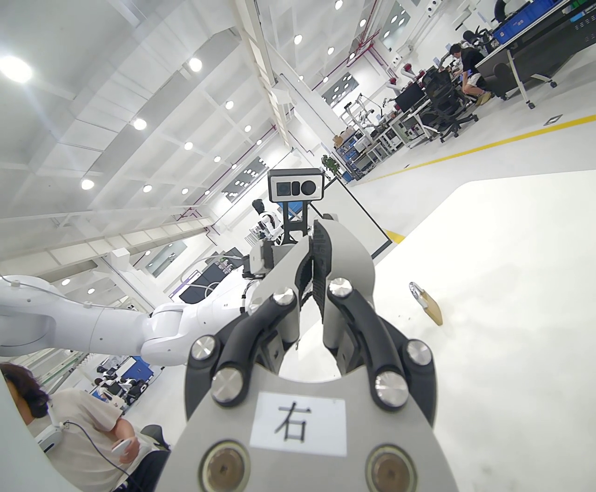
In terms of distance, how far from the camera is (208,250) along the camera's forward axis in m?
5.541

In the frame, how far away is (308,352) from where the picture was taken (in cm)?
49.5

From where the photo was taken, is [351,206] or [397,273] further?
[351,206]

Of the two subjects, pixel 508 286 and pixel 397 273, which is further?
pixel 397 273

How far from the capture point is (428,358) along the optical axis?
64 millimetres

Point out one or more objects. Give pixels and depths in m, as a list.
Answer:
- padlock (425, 303): 0.301 m

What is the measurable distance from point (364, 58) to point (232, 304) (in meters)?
7.001

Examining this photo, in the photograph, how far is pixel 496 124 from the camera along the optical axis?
98.80 inches

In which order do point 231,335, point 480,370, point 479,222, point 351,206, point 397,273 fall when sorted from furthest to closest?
point 351,206
point 397,273
point 479,222
point 480,370
point 231,335

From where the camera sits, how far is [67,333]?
1.097 feet

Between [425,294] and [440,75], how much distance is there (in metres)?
4.353

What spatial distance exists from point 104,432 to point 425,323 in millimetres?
1003

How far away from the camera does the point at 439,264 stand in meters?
0.389

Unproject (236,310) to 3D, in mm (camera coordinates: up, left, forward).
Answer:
(-108, 84, 307)

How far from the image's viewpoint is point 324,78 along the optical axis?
558.4 centimetres

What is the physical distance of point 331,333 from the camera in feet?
0.300

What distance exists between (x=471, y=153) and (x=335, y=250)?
3196 mm

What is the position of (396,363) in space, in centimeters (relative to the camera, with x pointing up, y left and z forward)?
(-3.6, -2.8, 6.1)
